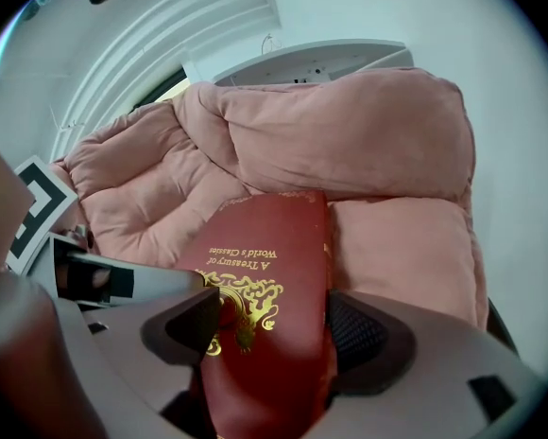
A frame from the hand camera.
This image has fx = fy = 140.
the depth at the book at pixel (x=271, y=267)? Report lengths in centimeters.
10.5 centimeters
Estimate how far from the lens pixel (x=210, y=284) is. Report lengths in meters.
0.105 meters
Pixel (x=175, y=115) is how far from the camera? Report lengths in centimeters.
33.6 centimeters
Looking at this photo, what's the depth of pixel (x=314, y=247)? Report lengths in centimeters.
10.9 centimeters
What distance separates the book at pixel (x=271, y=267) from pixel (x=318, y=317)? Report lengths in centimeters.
4.8 centimeters
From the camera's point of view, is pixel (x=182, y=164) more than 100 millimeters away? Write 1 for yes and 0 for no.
1
